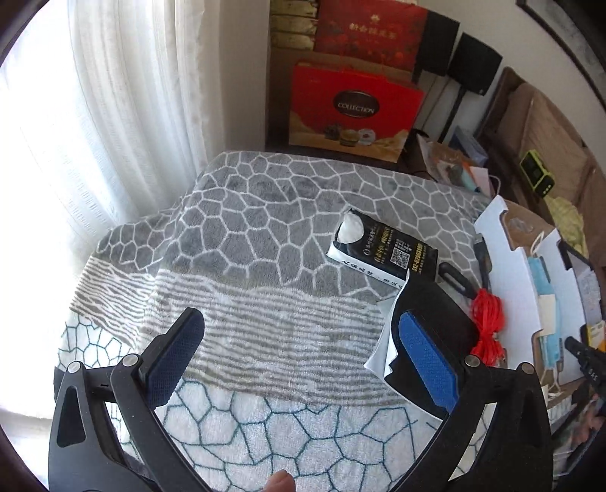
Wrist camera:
Are the camera and the spot at pixel (176, 122) less than 20 centimetres apart? Answer yes or no.
=> no
whats closer to the camera the spot at pixel (199, 201) or the spot at pixel (271, 332)
=> the spot at pixel (271, 332)
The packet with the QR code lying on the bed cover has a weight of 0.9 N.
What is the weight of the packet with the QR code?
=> 0.9 N
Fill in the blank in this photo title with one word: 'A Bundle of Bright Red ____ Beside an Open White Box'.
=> Cord
At what distance from the camera does the blanket seen at (264, 212) appear, in centimeters?
=> 24.2 centimetres
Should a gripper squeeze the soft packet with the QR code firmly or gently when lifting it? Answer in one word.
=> Gently
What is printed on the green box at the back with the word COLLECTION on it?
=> The box with the word COLLECTION on it is red, not green.
Of the two, the spot at pixel (141, 179) and the spot at pixel (475, 326), which is closest to the camera?
=> the spot at pixel (475, 326)
